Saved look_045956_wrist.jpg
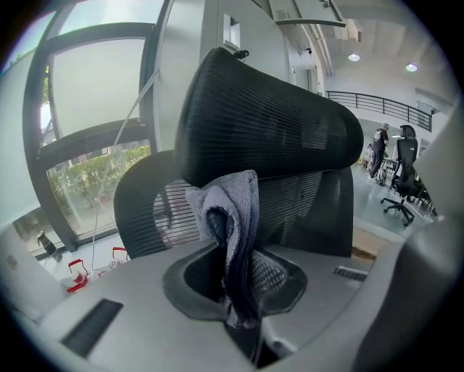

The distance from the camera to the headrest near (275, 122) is 12 centimeters.
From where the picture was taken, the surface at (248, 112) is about 10 centimeters away.
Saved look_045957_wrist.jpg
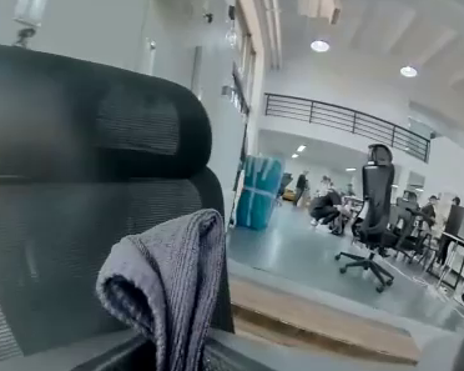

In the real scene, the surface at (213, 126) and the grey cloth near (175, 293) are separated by 100 centimeters, point to point.
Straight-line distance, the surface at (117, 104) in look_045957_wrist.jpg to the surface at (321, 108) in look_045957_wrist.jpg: 741 centimeters.
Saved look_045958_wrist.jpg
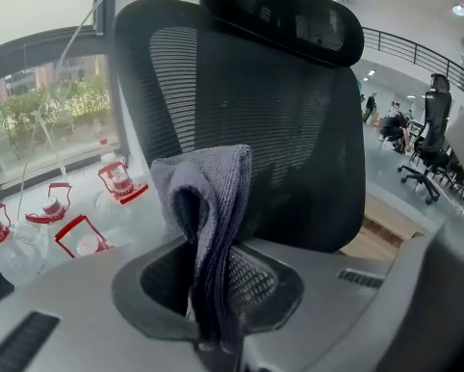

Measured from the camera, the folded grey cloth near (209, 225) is 9 centimeters away.
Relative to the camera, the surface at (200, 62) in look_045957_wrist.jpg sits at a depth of 72 centimeters.
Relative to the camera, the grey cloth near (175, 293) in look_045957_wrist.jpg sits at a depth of 7 centimeters.
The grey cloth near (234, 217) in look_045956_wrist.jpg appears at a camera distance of 8 centimeters.
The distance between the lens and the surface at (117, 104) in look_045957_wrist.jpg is 23 centimeters.
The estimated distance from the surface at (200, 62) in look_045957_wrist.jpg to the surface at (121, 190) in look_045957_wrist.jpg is 68 centimeters.
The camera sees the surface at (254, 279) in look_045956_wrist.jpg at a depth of 8 centimeters.
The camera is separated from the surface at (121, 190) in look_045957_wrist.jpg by 25 centimeters.
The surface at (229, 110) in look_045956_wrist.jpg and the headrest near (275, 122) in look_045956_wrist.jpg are 6 centimeters apart.
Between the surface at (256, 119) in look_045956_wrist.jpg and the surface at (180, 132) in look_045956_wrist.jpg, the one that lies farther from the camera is the surface at (256, 119) in look_045956_wrist.jpg.
